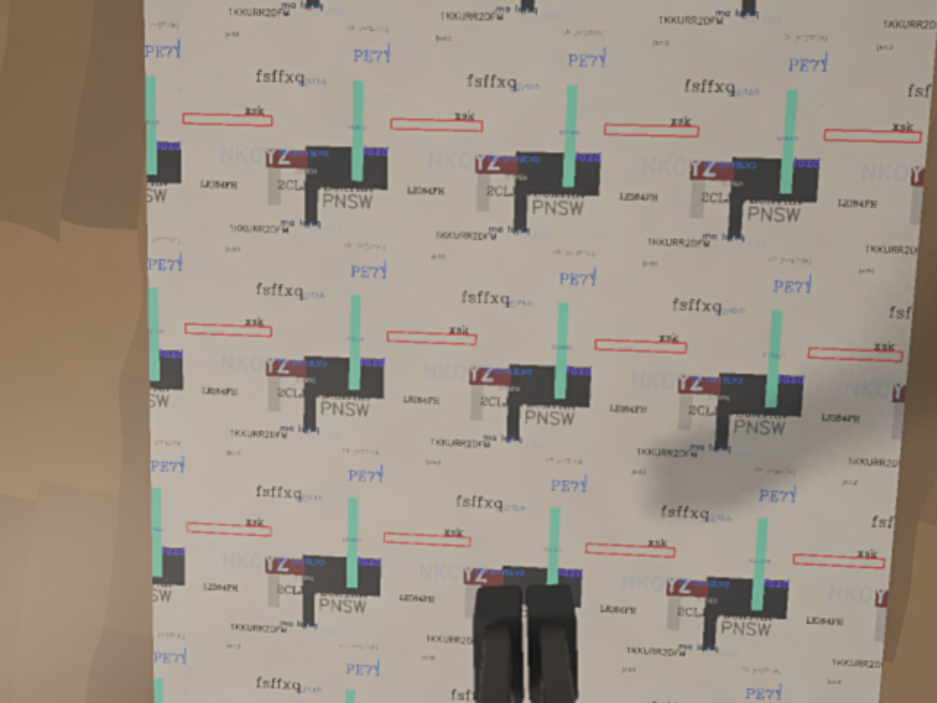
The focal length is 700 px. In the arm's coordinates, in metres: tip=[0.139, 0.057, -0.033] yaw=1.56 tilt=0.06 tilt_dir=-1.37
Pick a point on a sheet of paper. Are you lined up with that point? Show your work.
Sheet of paper: at (529, 339)
Going straight down, the gripper lands at: (532, 553)
Error right in the image ≈ 0.001 m
Error up in the image ≈ 0.061 m
Image right, in the arm's axes = (cos(yaw), sin(yaw)) = (cos(1.56), sin(1.56)) = (0.011, 1.000)
Image up, in the arm's axes = (-sin(yaw), cos(yaw)) = (-1.000, 0.011)
Move = error right * image right + error up * image up = 0.001 * (0.011, 1.000) + 0.061 * (-1.000, 0.011) = (-0.061, 0.002) m
Target = tip + move = (0.139, 0.057) + (-0.061, 0.002) = (0.078, 0.059) m
Distance to move = sqrt((-0.061)^2 + 0.002^2) = 0.061 m
Lined up (within 0.02 m)? 0.061 >= 0.02, so no
